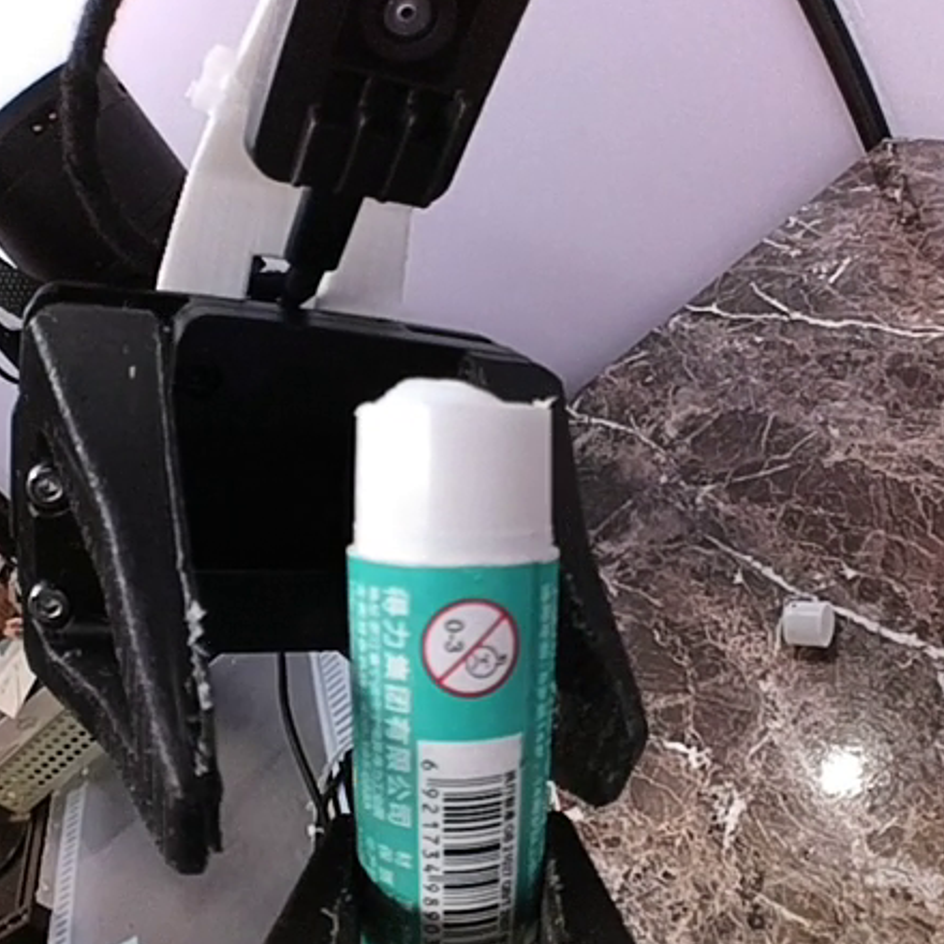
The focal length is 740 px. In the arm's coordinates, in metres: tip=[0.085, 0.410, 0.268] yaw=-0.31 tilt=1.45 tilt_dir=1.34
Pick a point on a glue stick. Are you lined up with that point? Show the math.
Glue stick: at (447, 664)
Going straight down, the gripper lands at: (448, 844)
Gap right in the picture ≈ 0.022 m
Gap up in the picture ≈ -0.001 m
Picture right, in the arm's axes = (cos(yaw), sin(yaw)) = (cos(-0.31), sin(-0.31)) = (0.952, -0.305)
Picture up, in the arm's axes = (-sin(yaw), cos(yaw)) = (0.305, 0.952)
Move = gap right · picture right + gap up · picture up = 0.022 · (0.952, -0.305) + (-0.001) · (0.305, 0.952) = (0.021, -0.008) m
Goal = tip + move = (0.085, 0.410) + (0.021, -0.008) = (0.106, 0.402) m
Distance to move = √(0.021² + (-0.008)²) = 0.022 m
Lined up (within 0.02 m)? 0.022 ≥ 0.02, so no
